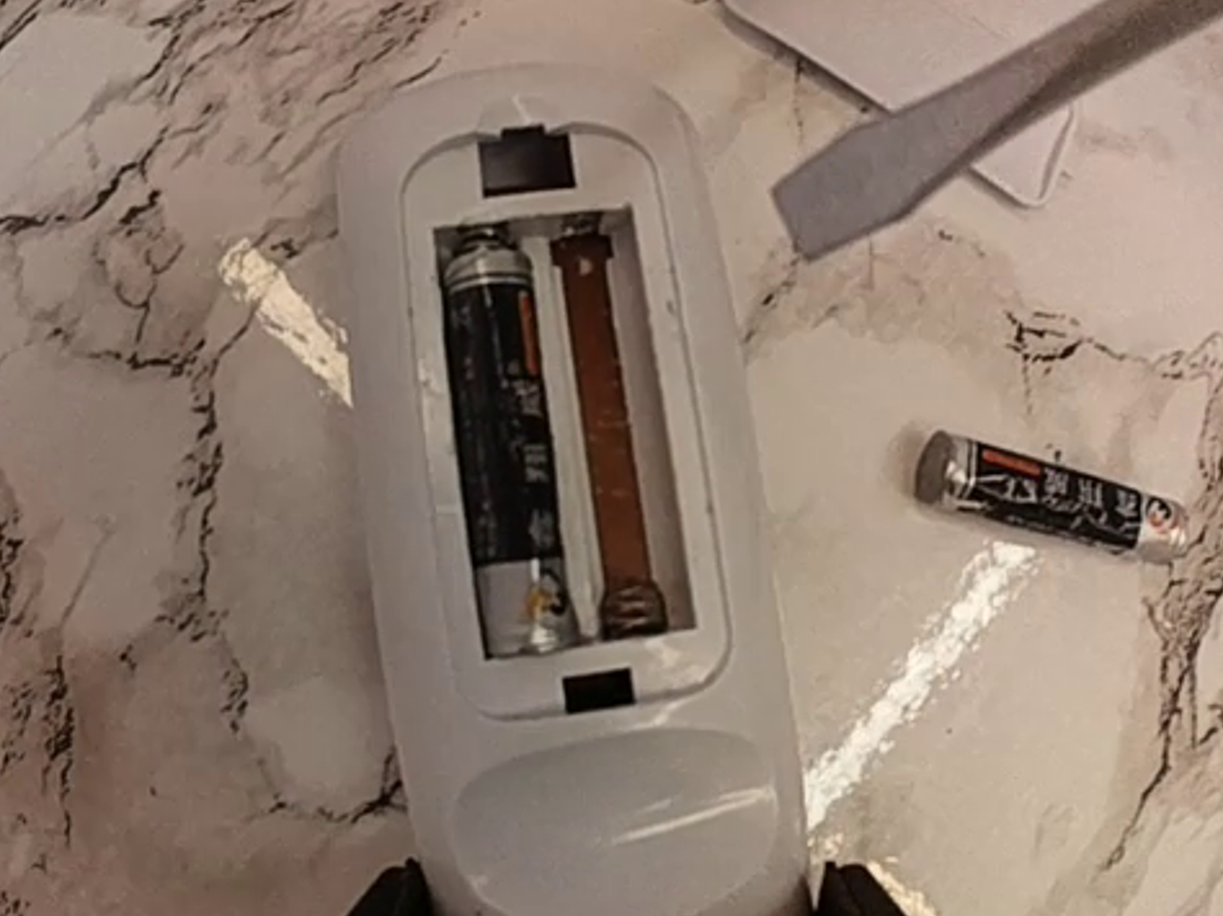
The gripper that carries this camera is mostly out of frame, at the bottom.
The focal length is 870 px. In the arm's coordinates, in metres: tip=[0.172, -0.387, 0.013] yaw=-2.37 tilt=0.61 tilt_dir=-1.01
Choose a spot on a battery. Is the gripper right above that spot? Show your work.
Battery: at (976, 478)
Spot straight below the gripper: (626, 912)
Offset right in the image ≈ 0.045 m
Offset up in the image ≈ 0.052 m
Image right, in the arm's axes = (cos(yaw), sin(yaw)) = (cos(-2.37), sin(-2.37)) = (-0.717, -0.697)
Image up, in the arm's axes = (-sin(yaw), cos(yaw)) = (0.697, -0.717)
Move = offset right × image right + offset up × image up = 0.045 × (-0.717, -0.697) + 0.052 × (0.697, -0.717) = (0.004, -0.069) m
Goal = tip + move = (0.172, -0.387) + (0.004, -0.069) = (0.176, -0.456) m
Distance to move = √(0.004² + (-0.069)²) = 0.069 m
Lined up (within 0.02 m)? 0.069 ≥ 0.02, so no
